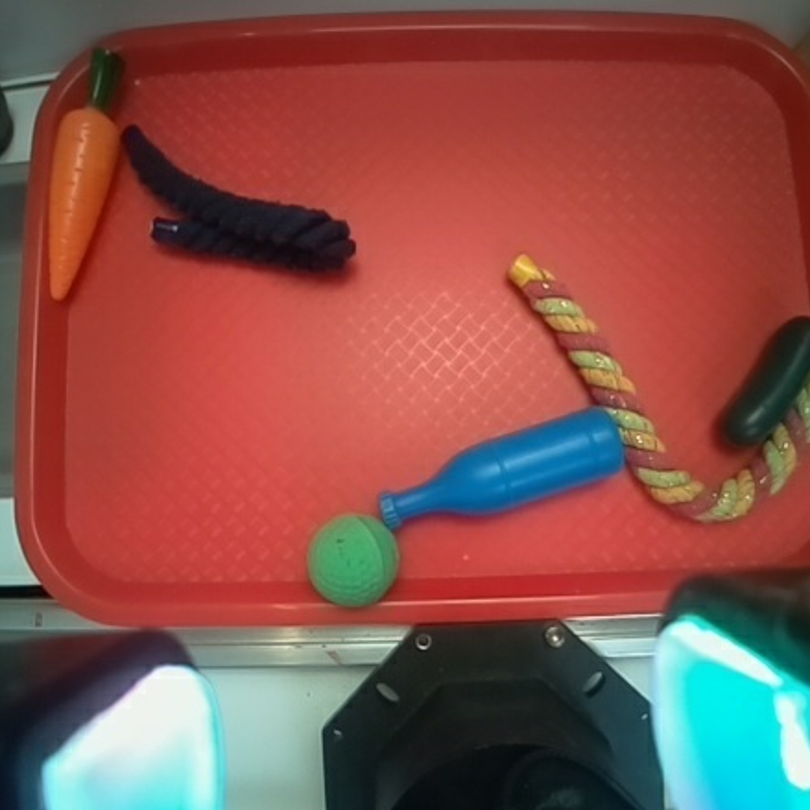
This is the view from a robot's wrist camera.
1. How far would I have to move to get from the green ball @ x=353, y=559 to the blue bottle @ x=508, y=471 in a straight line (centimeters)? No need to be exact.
8
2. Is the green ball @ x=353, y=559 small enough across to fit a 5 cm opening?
Yes.
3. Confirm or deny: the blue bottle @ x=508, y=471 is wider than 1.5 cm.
Yes.
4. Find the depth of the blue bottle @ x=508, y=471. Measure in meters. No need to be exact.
0.26
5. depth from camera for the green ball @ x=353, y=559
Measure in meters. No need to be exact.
0.26
